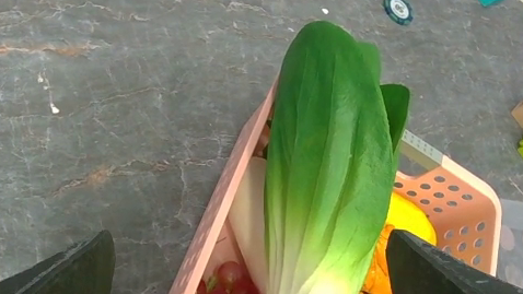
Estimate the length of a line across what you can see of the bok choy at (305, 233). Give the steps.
Physical size ~ 6.0 cm
Edge pixels: (264, 228), (375, 243)
Size in pixels = sqrt((375 - 264)**2 + (243 - 228)**2) = 112 px
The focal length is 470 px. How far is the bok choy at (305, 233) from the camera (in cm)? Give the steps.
Distance from the camera = focal length * physical size / size in pixels = 470 * 6.0 / 112 = 25.2 cm
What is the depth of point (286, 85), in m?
0.27
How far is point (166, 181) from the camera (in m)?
0.35
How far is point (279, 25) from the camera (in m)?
0.45
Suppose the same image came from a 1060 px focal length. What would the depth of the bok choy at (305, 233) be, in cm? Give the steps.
Distance from the camera = focal length * physical size / size in pixels = 1060 * 6.0 / 112 = 56.8 cm
